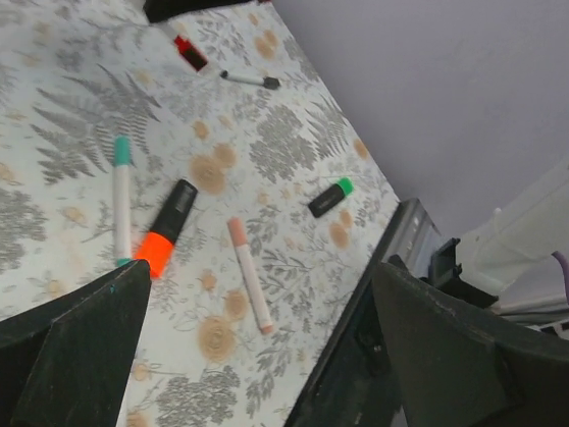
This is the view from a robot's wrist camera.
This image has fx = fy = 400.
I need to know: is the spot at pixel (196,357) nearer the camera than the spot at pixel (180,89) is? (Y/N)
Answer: Y.
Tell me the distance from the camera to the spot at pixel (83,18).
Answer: Approx. 39 cm.
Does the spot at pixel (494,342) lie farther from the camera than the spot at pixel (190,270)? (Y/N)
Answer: N.
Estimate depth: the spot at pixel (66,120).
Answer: Approx. 33 cm.
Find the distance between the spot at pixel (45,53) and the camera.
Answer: Approx. 34 cm.
